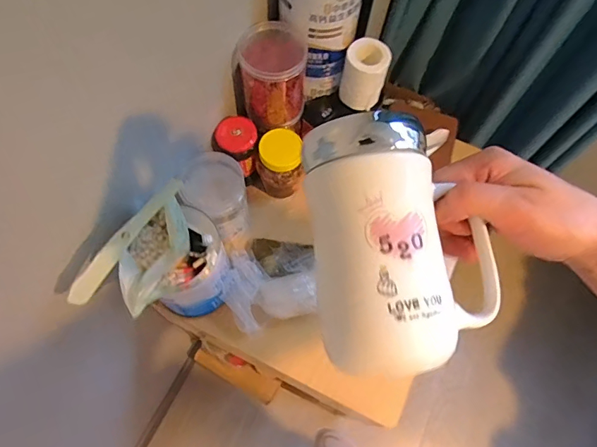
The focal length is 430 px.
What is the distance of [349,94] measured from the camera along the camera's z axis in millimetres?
727

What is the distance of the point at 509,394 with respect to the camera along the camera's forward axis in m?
1.30

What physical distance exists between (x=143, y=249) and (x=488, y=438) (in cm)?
123.0

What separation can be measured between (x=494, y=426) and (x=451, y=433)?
13.8 centimetres

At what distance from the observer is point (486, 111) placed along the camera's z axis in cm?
101.9

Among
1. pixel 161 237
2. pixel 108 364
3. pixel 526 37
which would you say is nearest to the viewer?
pixel 161 237

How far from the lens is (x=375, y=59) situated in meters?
0.67

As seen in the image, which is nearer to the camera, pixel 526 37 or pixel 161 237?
pixel 161 237

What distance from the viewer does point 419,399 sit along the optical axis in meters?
1.29

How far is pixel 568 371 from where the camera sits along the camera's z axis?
1.29m

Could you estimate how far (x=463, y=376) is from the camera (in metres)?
1.31

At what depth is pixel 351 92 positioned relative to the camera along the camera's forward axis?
722mm

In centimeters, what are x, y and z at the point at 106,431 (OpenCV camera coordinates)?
(-49.0, 53.2, 110.8)

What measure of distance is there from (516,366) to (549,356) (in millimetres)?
101

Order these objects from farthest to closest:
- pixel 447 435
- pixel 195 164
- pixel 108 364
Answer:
pixel 447 435
pixel 108 364
pixel 195 164

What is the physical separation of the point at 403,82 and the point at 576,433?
1.13 metres

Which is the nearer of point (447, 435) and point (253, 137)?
point (253, 137)

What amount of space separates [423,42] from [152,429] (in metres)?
1.19

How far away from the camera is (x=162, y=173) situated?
0.59m

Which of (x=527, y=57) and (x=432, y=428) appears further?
(x=432, y=428)

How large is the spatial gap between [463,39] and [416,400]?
987 mm

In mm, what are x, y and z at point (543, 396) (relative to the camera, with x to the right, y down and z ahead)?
(732, 517, 1297)

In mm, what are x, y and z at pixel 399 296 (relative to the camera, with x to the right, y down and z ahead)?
(51, 37, 218)
